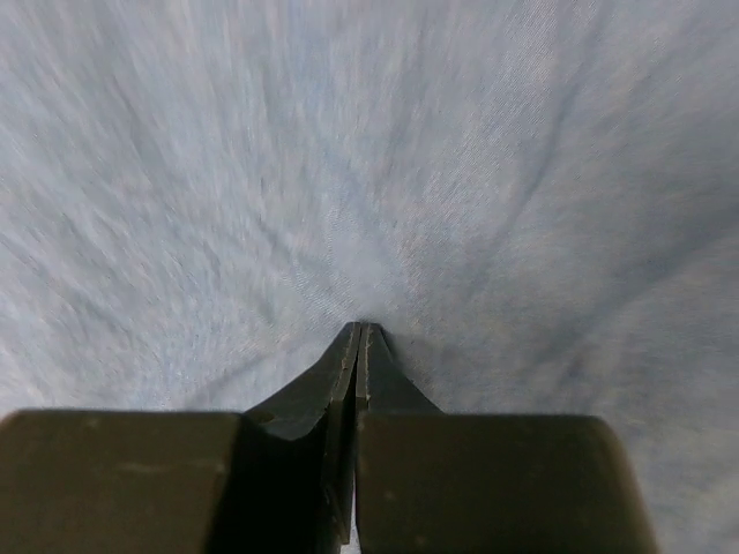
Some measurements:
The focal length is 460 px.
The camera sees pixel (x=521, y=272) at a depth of 14 cm.
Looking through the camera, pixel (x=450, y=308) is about 14 cm away.
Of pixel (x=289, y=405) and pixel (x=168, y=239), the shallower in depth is pixel (x=289, y=405).
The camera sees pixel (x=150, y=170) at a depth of 14 cm.
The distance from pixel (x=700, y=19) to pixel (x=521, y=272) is 8 cm.
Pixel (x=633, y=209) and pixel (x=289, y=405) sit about 11 cm from each other.
